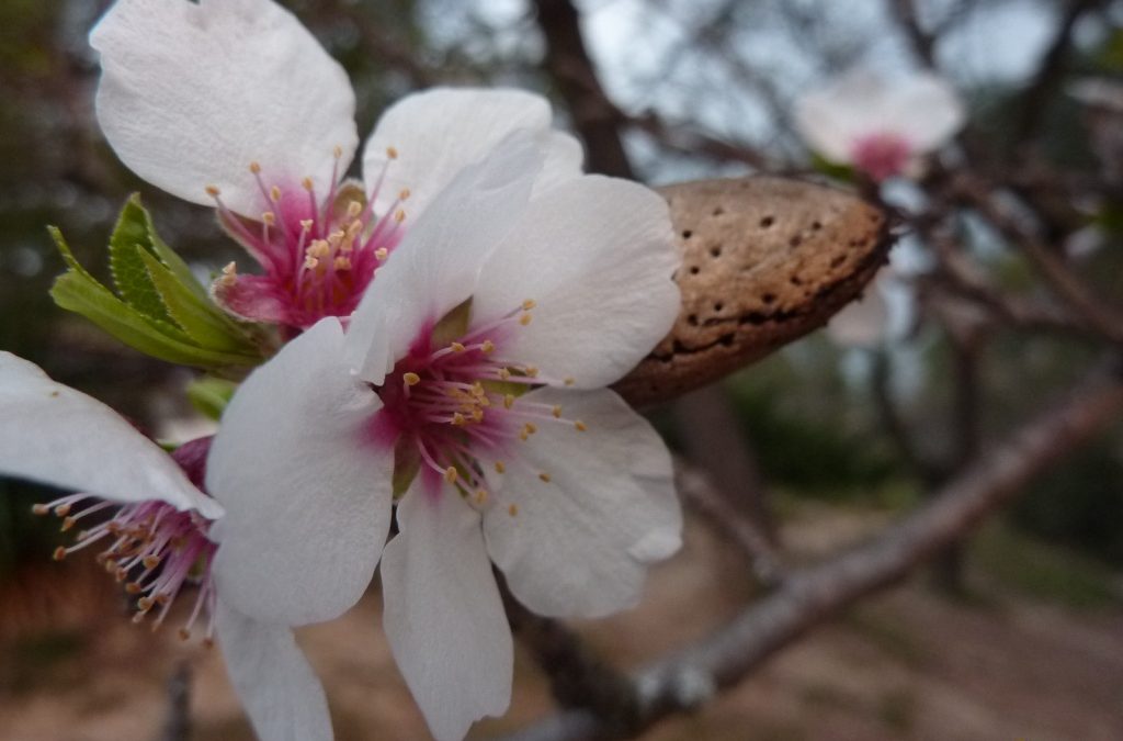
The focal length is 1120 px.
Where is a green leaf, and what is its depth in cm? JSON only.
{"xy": [136, 325], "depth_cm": 8.4}
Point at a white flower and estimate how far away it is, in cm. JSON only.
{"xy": [878, 121], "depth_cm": 22.9}
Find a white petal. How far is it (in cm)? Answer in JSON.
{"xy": [298, 484], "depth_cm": 7.8}
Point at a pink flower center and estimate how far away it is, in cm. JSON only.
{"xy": [463, 406], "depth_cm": 9.2}
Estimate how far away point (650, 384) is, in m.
0.09
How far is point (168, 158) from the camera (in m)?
0.09
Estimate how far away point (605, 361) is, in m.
0.09
